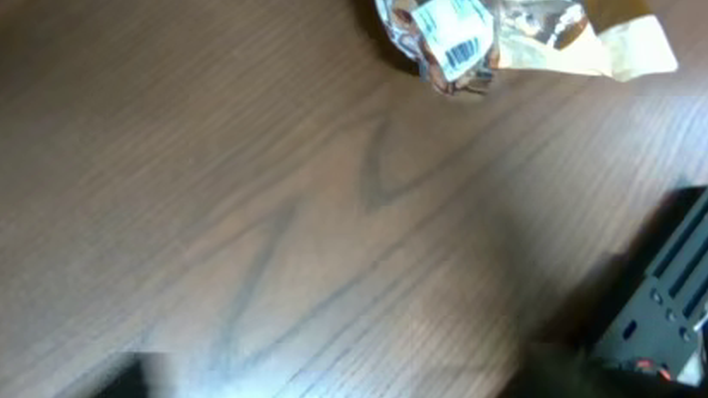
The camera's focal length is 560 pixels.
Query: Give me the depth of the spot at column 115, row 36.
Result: Roughly 299 millimeters.
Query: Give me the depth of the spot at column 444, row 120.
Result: Roughly 385 millimeters.
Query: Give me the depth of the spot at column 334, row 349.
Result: Roughly 339 millimeters.
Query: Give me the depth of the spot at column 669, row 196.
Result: Roughly 470 millimeters.
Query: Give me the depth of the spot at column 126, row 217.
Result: Roughly 294 millimeters.
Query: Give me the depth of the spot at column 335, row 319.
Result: Roughly 341 millimeters.
